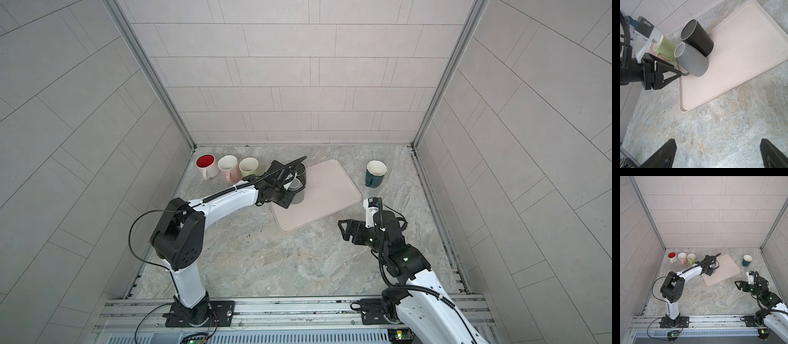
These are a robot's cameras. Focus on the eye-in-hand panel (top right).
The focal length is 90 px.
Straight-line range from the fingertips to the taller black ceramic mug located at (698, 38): 315 millimetres.
